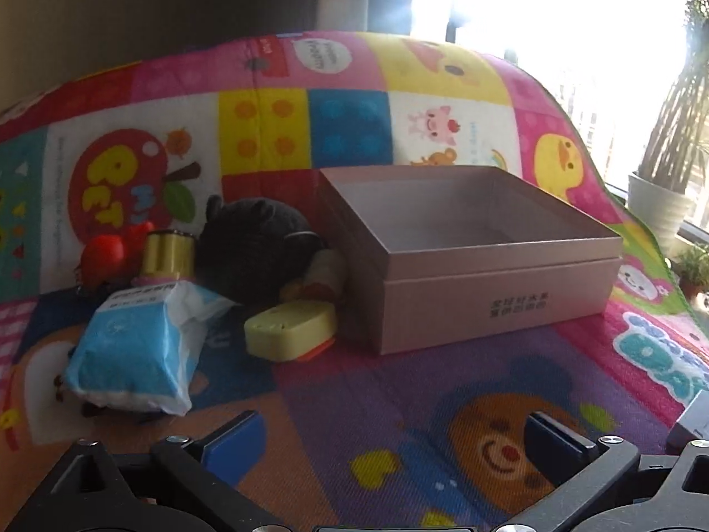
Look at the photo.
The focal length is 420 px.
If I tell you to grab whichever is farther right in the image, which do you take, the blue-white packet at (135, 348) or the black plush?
The black plush
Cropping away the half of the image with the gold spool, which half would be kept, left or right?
Right
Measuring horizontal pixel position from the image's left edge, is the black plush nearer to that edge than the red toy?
No
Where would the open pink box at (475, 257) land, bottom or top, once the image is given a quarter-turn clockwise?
Bottom
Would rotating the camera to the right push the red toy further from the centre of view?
Yes
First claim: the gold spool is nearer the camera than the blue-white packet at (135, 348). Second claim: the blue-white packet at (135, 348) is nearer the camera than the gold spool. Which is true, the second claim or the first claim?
The second claim
